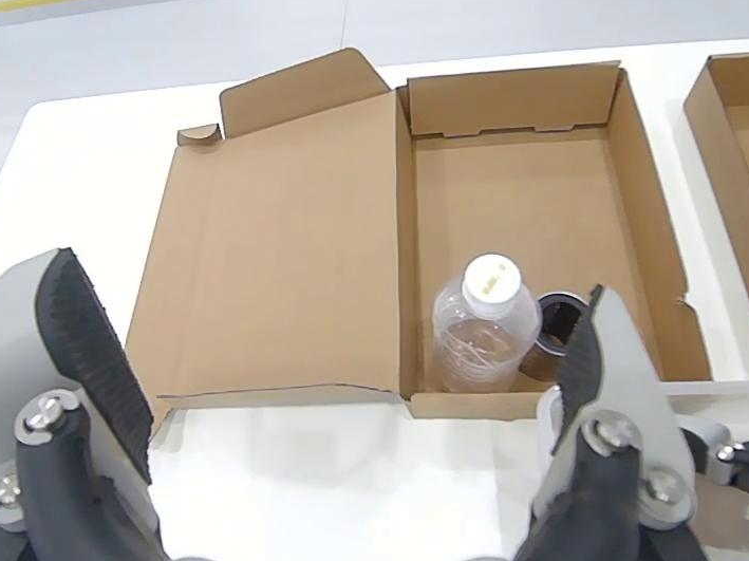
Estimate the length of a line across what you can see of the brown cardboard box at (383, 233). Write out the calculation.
True size ≈ 49.1 cm
Edge pixels: (155, 233), (673, 234)
Size in the image = √((673 - 155)² + (234 - 233)²) = 518 px
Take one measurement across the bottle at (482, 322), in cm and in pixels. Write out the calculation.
True size ≈ 6.6 cm
Edge pixels: (433, 325), (540, 320)
Size in the image = √((540 - 433)² + (325 - 320)²) = 107 px
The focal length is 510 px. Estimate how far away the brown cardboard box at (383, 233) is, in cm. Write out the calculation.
Distance from the camera = focal length · true size / size in the image = 510 · 49.1 / 518 = 48.3 cm
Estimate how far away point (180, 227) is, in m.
0.536
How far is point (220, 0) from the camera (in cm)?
211.7
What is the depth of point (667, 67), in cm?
54.8
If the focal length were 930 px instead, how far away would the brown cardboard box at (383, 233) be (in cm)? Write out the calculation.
Distance from the camera = focal length · true size / size in the image = 930 · 49.1 / 518 = 88.2 cm
